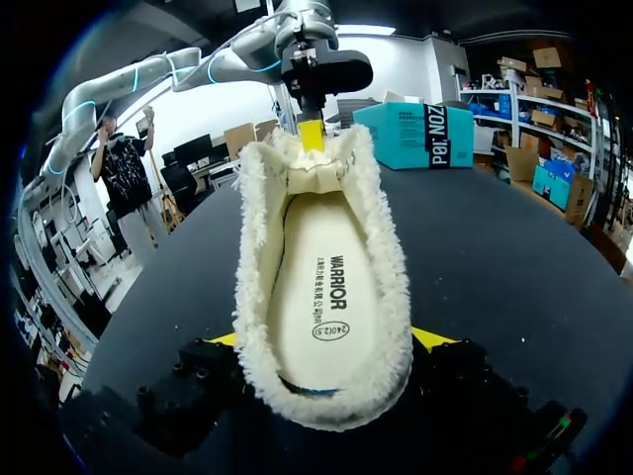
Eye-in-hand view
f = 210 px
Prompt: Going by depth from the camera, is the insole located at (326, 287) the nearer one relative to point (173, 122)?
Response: yes

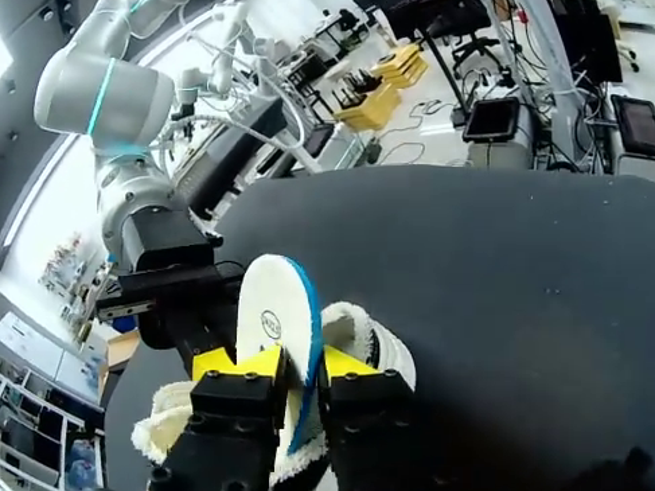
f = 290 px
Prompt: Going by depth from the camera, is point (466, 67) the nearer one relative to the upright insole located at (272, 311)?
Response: no

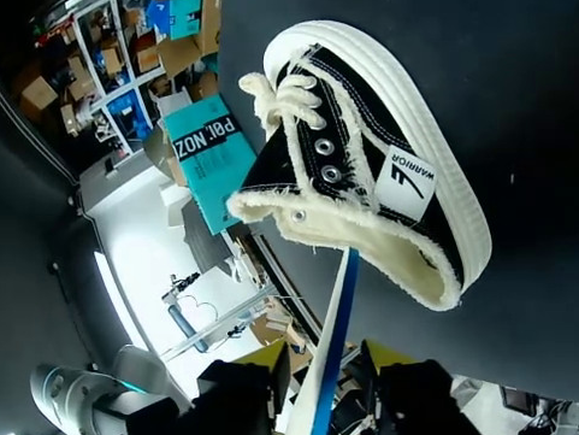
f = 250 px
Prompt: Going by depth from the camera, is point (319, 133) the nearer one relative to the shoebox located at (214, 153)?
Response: yes

